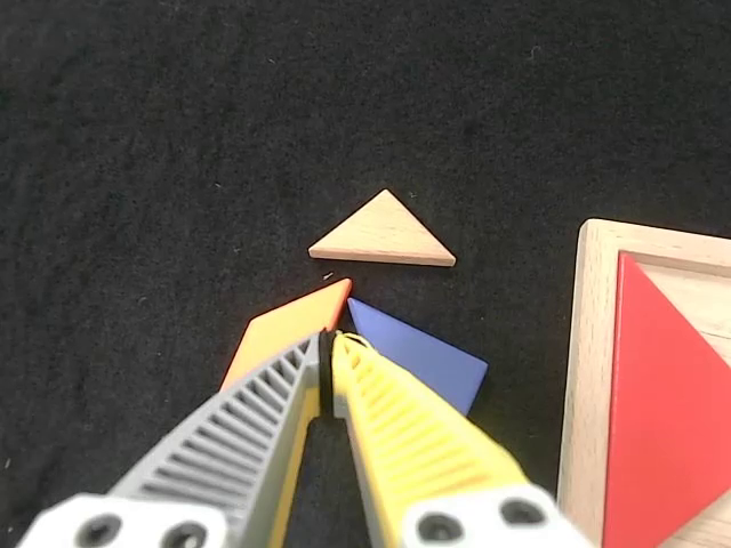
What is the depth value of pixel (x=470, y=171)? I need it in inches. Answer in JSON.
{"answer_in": 7.3}
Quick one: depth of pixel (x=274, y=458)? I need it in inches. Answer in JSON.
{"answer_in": 3.6}
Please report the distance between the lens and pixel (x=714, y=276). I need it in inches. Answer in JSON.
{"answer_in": 6.6}
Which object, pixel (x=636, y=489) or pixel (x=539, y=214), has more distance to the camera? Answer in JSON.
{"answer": "pixel (x=539, y=214)"}
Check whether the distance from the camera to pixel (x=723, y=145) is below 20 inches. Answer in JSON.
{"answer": true}
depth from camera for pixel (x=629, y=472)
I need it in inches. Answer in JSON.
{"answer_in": 5.7}
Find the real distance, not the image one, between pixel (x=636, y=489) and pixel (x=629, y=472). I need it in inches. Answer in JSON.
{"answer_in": 0.2}
